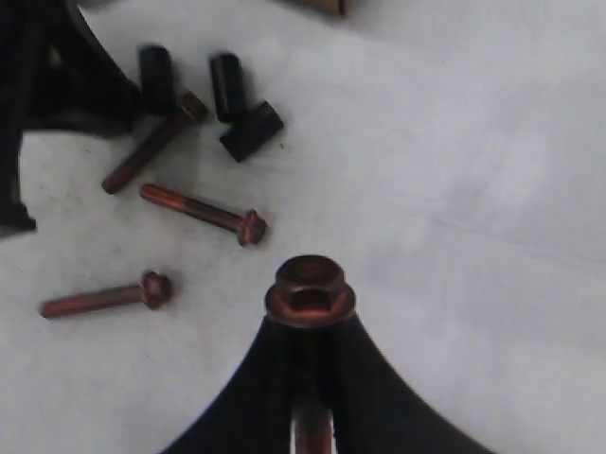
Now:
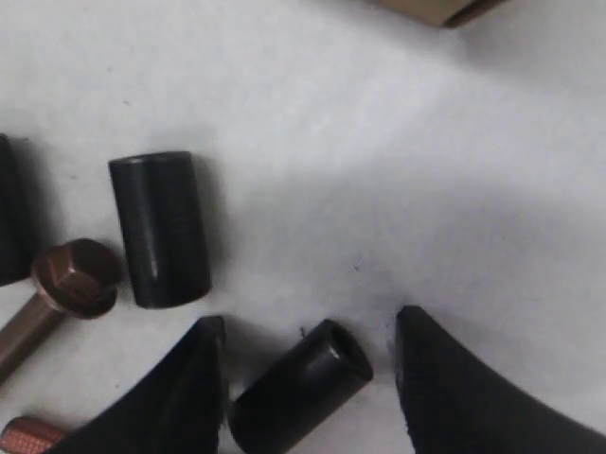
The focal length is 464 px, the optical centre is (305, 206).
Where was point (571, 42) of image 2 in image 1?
[391, 32]
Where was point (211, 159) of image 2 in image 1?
[249, 74]
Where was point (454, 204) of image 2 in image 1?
[348, 93]
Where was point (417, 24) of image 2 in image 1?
[331, 26]
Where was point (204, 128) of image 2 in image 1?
[248, 62]
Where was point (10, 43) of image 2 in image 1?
[181, 32]
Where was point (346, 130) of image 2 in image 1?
[303, 64]
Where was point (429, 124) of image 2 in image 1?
[336, 61]
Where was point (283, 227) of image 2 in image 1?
[276, 101]
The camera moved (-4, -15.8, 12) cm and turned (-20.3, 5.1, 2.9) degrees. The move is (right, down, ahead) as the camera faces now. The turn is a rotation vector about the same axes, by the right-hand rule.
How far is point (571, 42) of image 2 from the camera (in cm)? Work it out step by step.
Match in image 1: (391, 32)
Lens distortion: small
Corrected for the turn = (391, 32) rotated by (20.3, -5.1, -2.9) degrees = (348, -195)
Disparity in y = -195 - 42 = -237 px
Pixels from centre = -195 - 206 = -401 px
Depth = (focal length * move down - pixels from centre * move ahead) / disparity = (464 * (-15.8) - (-401) * 12) / (-237) = (-7331.2 - (-4812)) / (-237) = -2519.2 / (-237) = 10.6 cm
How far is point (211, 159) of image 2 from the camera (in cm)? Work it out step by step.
Match in image 1: (249, 74)
Lens distortion: small
Corrected for the turn = (249, 74) rotated by (20.3, -5.1, -2.9) degrees = (178, -133)
Disparity in y = -133 - 159 = -292 px
Pixels from centre = -133 - 206 = -339 px
Depth = (focal length * move down - pixels from centre * move ahead) / disparity = (464 * (-15.8) - (-339) * 12) / (-292) = (-7331.2 - (-4068)) / (-292) = -3263.2 / (-292) = 11.2 cm
